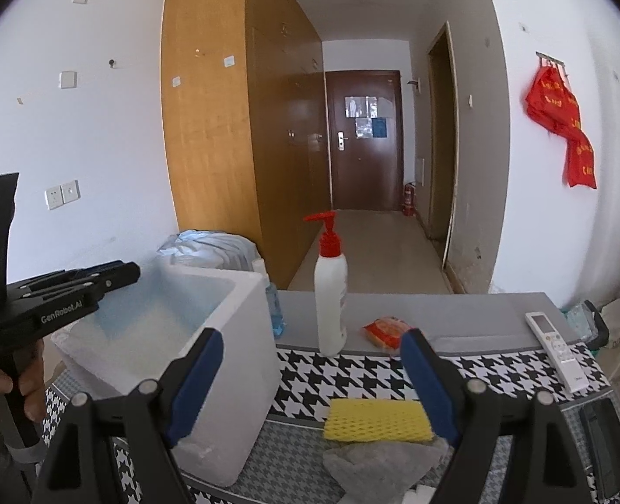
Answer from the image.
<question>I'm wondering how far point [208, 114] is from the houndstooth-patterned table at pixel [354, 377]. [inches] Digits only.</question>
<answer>56.3</answer>
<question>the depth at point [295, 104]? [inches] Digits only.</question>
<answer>78.2</answer>
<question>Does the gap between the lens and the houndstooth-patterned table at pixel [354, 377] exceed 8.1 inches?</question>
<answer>yes</answer>
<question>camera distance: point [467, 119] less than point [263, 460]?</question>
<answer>no</answer>
